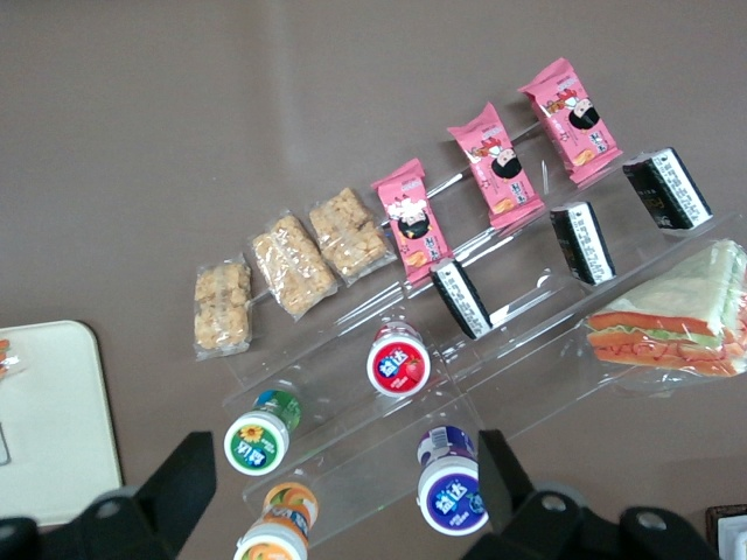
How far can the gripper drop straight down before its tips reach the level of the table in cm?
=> About 40.3 centimetres
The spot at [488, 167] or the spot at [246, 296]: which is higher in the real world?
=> The spot at [488, 167]
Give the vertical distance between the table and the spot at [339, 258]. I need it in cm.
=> About 5.1 centimetres
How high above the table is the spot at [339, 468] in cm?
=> About 0.0 centimetres
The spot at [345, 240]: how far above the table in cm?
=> About 4.2 centimetres
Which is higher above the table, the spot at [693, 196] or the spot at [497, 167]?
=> The spot at [693, 196]
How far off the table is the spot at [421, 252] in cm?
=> About 6.4 centimetres
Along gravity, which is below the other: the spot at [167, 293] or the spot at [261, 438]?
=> The spot at [167, 293]
